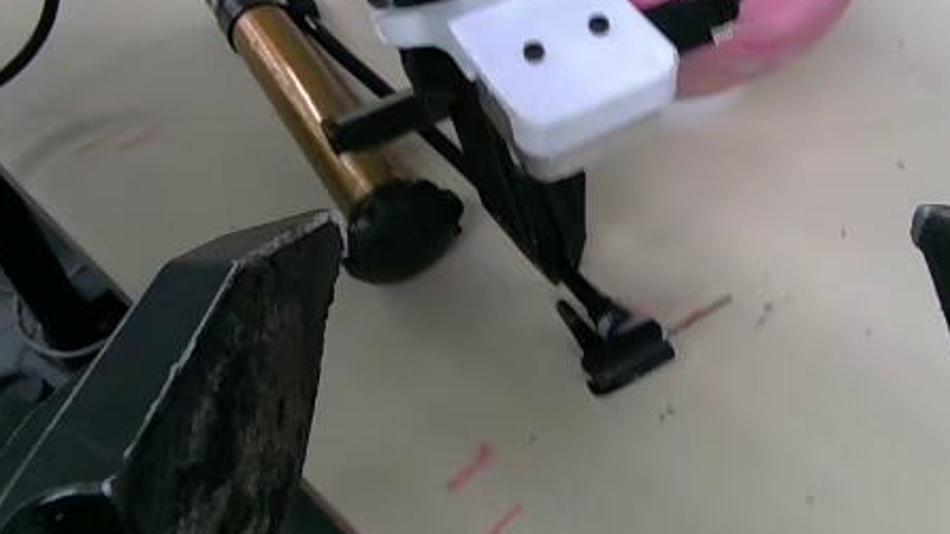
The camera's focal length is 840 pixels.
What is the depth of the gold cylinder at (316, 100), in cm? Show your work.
Physical size: about 2.7 cm
Edge pixels: (284, 121), (343, 83)
Size in the image = sqrt((343 - 284)^2 + (121 - 83)^2) = 70 px
Depth = focal length * physical size / size in the image = 840 * 2.7 / 70 = 32.4 cm
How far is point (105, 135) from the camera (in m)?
0.345
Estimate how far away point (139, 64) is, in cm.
37.2
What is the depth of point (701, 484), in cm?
27.1
